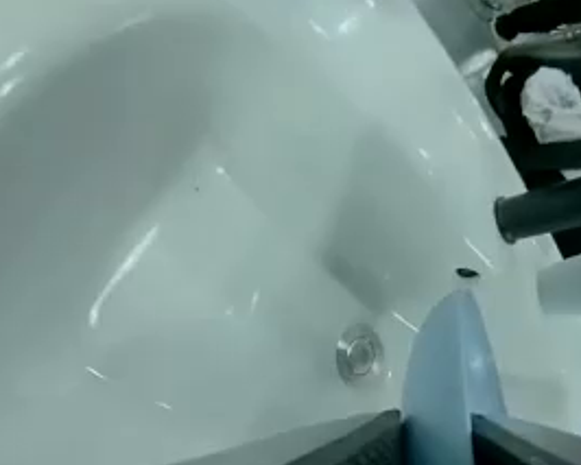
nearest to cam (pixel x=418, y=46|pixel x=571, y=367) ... pixel x=418, y=46
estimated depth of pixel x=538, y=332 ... 10.1 in
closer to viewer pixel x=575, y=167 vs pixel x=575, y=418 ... pixel x=575, y=418
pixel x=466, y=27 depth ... 56.2 in
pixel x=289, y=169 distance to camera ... 6.3 in
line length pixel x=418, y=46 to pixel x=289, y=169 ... 5.5 in
